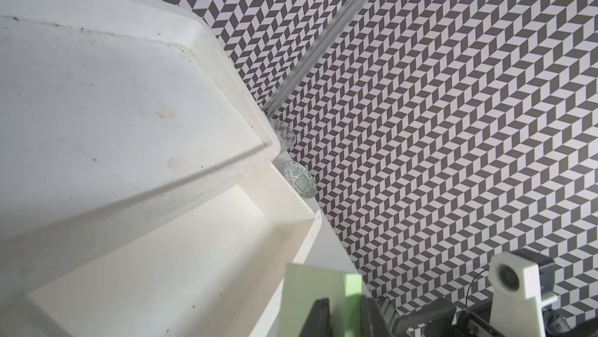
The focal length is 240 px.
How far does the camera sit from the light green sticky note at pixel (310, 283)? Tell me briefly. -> Looks like 10.4 centimeters.
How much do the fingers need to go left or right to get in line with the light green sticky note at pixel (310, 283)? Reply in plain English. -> 1.0 centimeters left to line up with the light green sticky note at pixel (310, 283).
